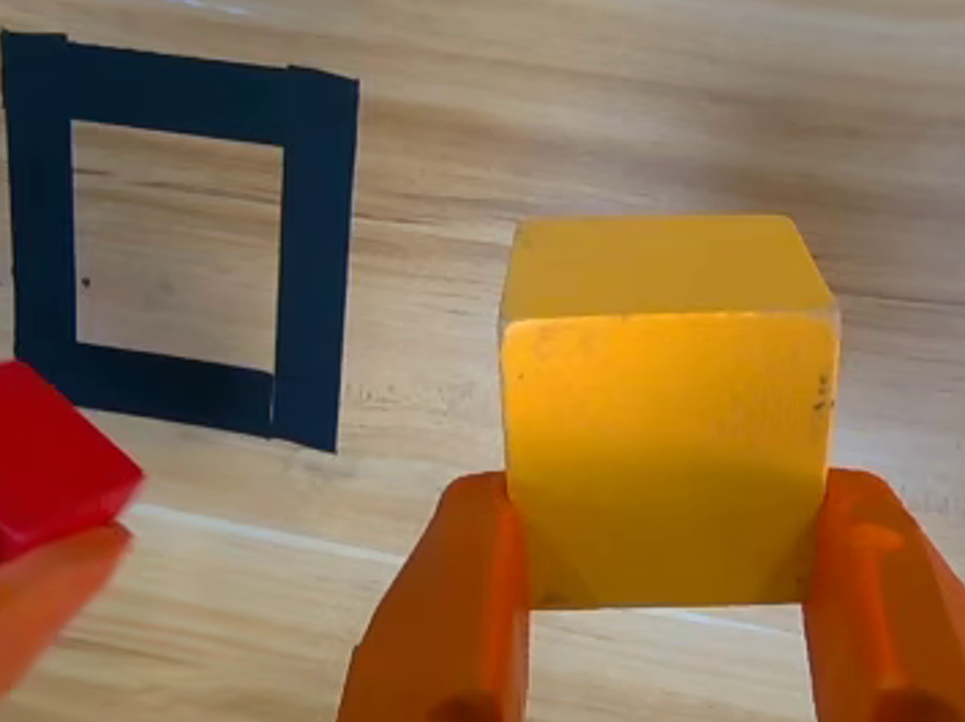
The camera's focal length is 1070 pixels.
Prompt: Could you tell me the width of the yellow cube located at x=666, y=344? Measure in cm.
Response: 3.9 centimetres or so.

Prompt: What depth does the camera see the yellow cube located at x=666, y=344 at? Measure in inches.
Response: About 4.9 inches from the camera.

